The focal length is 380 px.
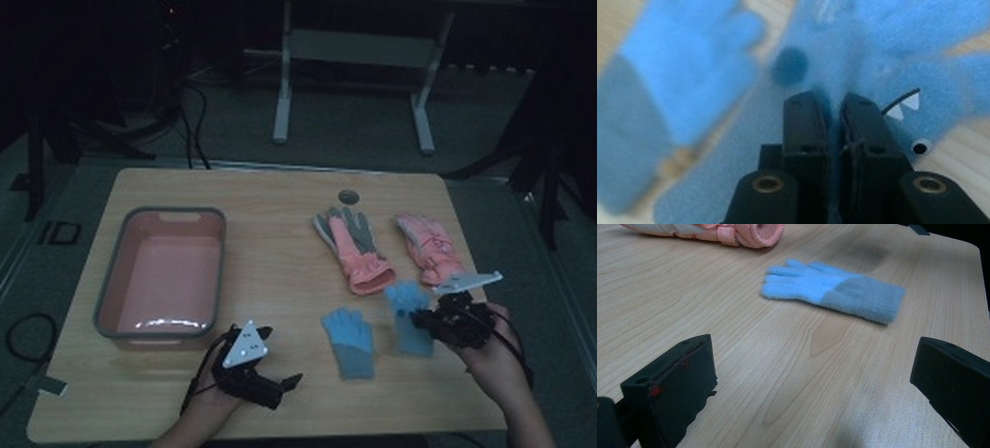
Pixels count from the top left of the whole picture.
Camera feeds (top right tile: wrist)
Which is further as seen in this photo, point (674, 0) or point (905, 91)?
point (674, 0)

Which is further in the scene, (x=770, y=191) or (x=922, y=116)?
(x=922, y=116)

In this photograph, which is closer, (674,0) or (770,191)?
(770,191)

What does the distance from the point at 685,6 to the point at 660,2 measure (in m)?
0.015

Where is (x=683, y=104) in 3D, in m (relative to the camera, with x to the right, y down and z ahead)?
(-0.057, -0.004, 0.196)

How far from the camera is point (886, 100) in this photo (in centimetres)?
10.9

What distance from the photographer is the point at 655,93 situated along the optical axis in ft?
0.641

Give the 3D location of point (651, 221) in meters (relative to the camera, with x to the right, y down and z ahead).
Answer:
(-0.071, 0.055, 0.189)

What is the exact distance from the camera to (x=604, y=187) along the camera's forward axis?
0.593 ft

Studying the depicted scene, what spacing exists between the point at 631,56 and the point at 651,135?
0.161 feet

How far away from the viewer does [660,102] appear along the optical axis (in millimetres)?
194

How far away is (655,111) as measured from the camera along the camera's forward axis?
19.2 cm

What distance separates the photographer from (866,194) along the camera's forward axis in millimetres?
77

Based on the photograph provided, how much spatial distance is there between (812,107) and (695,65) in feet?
0.410

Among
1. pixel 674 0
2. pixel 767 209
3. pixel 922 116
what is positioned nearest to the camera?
pixel 767 209

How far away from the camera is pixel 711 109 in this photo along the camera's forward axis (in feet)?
0.652

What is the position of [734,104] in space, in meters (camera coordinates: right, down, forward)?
(-0.031, -0.004, 0.201)

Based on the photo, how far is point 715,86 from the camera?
0.202 m

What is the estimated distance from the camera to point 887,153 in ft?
0.252

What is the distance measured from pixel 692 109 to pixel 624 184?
0.160ft

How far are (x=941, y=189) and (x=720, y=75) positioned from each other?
15.3 centimetres

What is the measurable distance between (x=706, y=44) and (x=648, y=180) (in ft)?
0.256

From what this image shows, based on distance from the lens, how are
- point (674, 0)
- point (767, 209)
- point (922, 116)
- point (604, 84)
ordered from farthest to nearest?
point (674, 0), point (604, 84), point (922, 116), point (767, 209)
